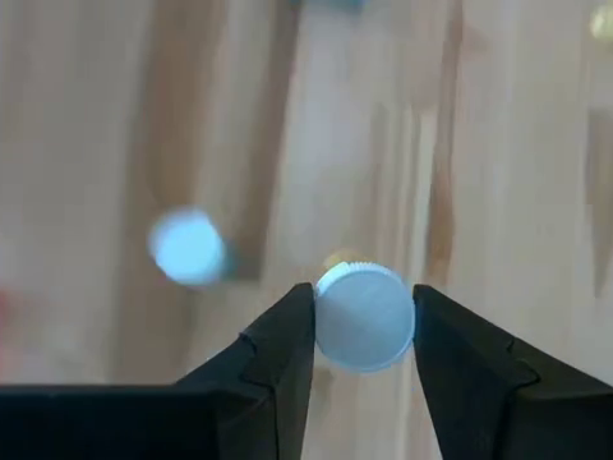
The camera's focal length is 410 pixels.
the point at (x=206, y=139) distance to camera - 24 centimeters
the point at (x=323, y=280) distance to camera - 10 centimeters
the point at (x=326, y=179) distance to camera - 24 centimeters
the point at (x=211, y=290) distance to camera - 23 centimeters
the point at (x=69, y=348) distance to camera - 22 centimeters
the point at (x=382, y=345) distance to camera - 9 centimeters
